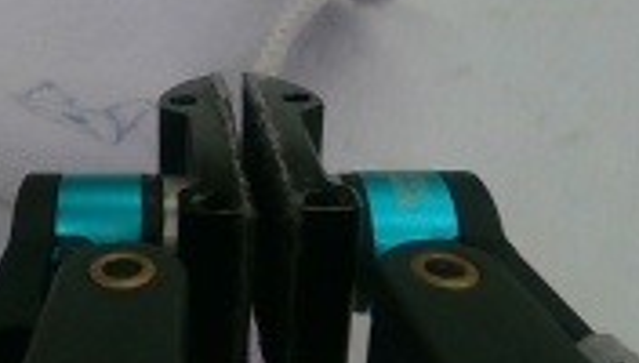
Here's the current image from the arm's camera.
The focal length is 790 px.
Let me know the depth of the surface at (571, 136). Use a full sentence. Answer: Seen from the camera, the surface at (571, 136) lies at a depth of 0.179 m.
Which has more distance from the camera: the surface at (27, 252) or the surface at (52, 143)? Use a full sentence. Answer: In terms of distance to the camera, between the surface at (52, 143) and the surface at (27, 252) the larger belongs to the surface at (52, 143).
The surface at (339, 81) or the surface at (401, 292), which one's closer? Use a full sentence. Answer: Of the surface at (401, 292) and the surface at (339, 81), the one in front from the camera's view is the surface at (401, 292).
